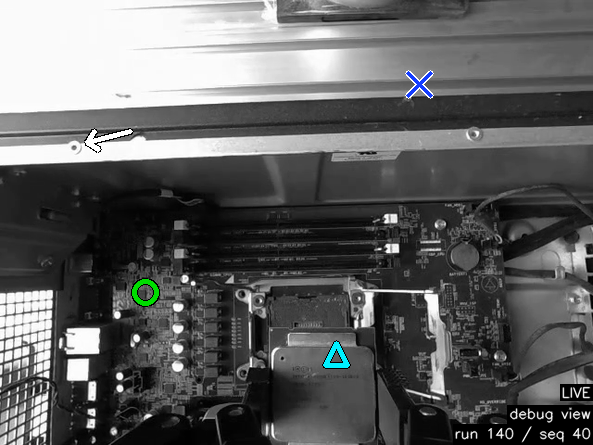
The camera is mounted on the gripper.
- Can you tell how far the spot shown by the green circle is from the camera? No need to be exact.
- 27 centimetres, roughly.
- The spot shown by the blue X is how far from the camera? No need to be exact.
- 30 centimetres from the camera.
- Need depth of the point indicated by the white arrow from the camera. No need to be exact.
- Around 13 centimetres.
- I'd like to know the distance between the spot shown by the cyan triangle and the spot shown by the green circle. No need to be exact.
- Around 17 centimetres.
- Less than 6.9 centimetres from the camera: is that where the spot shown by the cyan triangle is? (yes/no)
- No.
